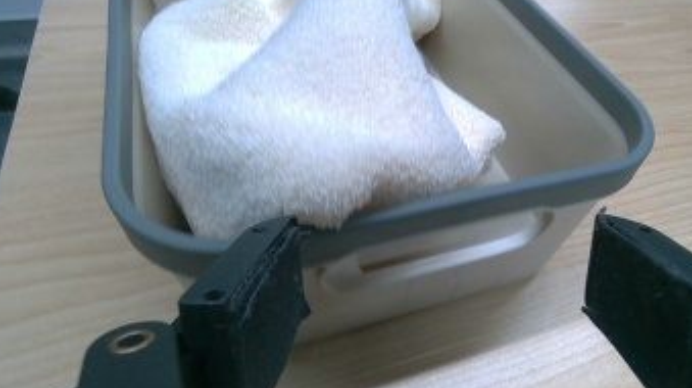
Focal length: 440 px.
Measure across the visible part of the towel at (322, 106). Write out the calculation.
True size ≈ 13.8 cm
Edge pixels: (145, 106), (470, 106)
Size in pixels = 470 - 145 = 325 px
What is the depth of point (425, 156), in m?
0.131
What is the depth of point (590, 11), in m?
0.436
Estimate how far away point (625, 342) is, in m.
0.088
